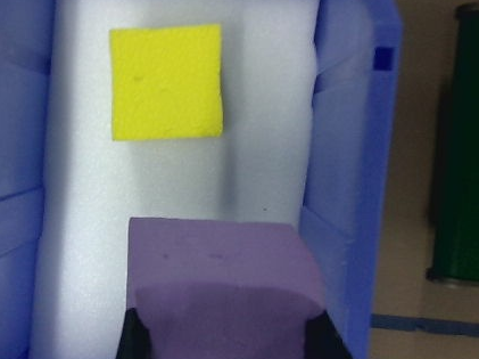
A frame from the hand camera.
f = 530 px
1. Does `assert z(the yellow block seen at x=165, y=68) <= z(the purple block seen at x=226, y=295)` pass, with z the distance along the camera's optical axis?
no
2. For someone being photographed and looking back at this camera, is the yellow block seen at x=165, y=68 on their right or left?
right
